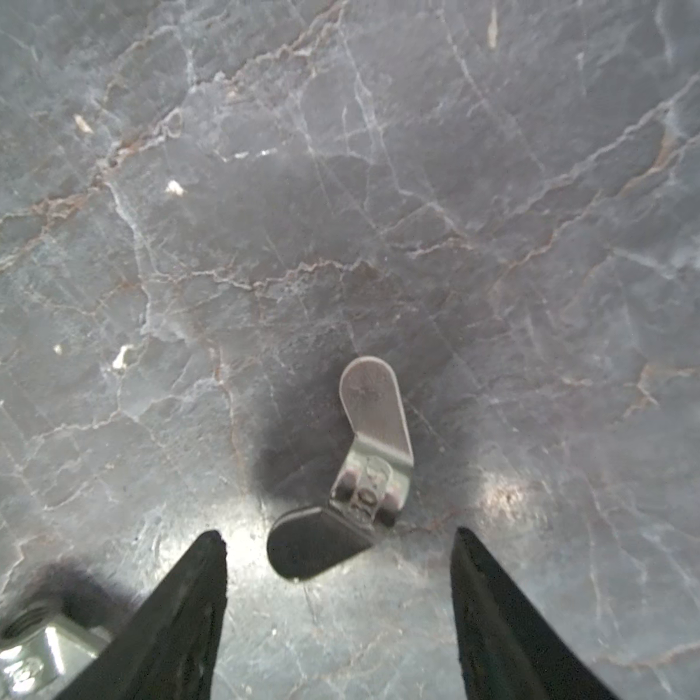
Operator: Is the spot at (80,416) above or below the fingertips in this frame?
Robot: above
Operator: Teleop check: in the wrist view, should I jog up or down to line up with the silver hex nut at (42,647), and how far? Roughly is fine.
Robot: 4 cm down
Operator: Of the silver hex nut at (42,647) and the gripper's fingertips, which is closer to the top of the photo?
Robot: the gripper's fingertips
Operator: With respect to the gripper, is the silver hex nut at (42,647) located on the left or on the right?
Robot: left
